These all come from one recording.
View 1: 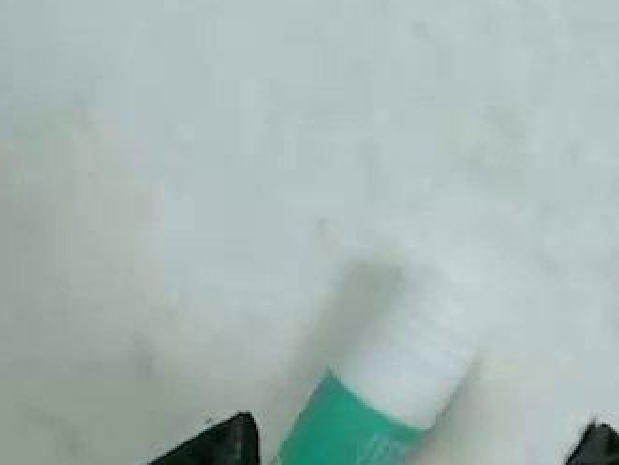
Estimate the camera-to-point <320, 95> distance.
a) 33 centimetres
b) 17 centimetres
b
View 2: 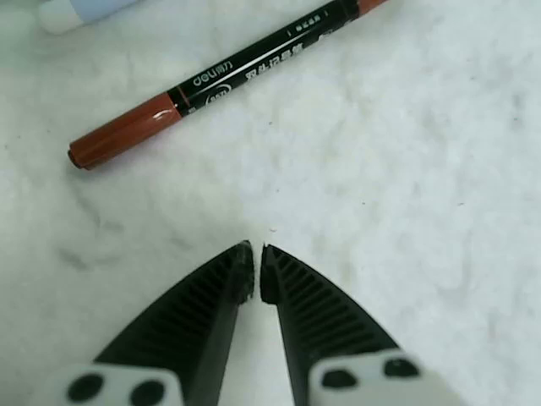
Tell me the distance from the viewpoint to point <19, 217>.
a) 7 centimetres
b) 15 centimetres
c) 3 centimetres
b
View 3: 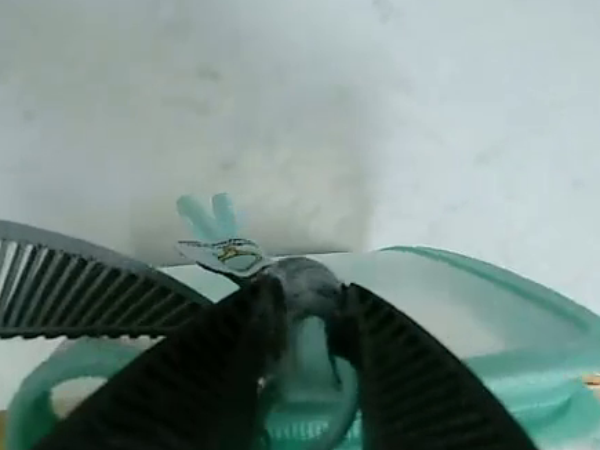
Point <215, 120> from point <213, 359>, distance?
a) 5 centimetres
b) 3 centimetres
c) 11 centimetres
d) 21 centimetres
d
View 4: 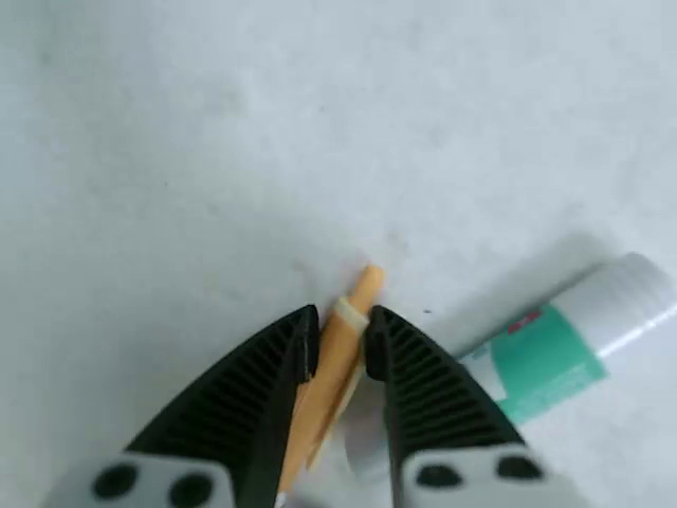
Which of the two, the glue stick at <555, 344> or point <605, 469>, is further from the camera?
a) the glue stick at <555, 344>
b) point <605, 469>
b
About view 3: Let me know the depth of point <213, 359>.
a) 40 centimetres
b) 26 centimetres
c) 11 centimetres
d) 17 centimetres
c
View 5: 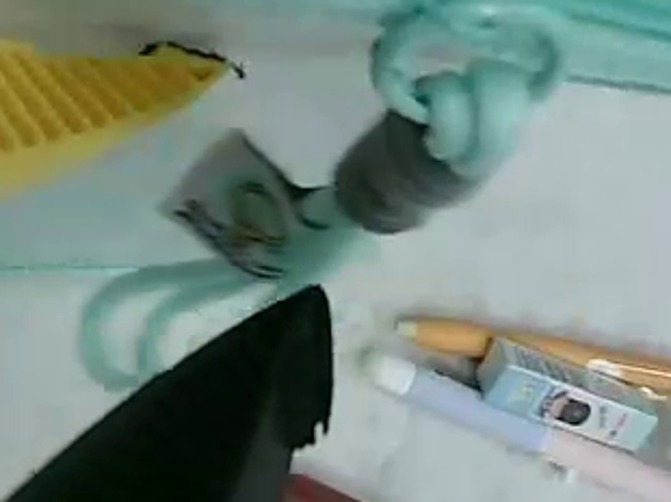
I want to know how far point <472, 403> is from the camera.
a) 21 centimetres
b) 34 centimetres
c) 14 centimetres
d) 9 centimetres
b
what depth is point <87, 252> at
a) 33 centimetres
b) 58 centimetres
a
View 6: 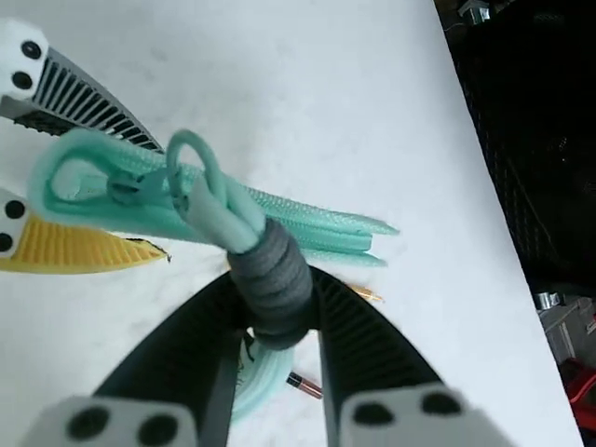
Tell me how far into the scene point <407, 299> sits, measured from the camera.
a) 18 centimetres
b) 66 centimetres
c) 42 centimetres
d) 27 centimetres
c
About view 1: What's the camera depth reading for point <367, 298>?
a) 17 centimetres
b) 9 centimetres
a
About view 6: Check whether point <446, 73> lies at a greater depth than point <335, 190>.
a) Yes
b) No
a
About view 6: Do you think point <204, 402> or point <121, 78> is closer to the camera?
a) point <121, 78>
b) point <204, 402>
b
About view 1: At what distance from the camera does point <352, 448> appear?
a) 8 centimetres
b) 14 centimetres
b
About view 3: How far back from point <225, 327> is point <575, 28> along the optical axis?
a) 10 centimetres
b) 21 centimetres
b
